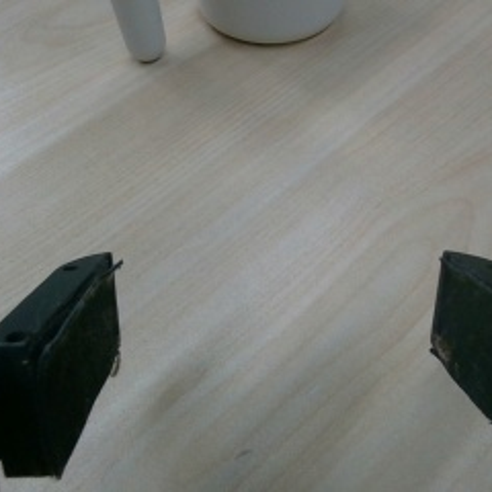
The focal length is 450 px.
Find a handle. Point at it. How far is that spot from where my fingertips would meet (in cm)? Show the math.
Where the fingertips would meet: pixel (279, 275), depth ≈ 11.4 cm
Handle: pixel (140, 39), depth ≈ 18.3 cm
Forward = object depth - fingertip depth = 18.3 - 11.4 = 6.9 cm
Right of the fingertips ≈ -5.2 cm
Down from the fingertips ≈ -9.3 cm
Total distance = √(forward² + right² + down²) = √(6.9² + (-5.2)² + (-9.3)²) = 12.7 cm
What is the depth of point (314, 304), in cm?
13.5
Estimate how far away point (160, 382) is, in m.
0.125
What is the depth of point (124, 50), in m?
0.202
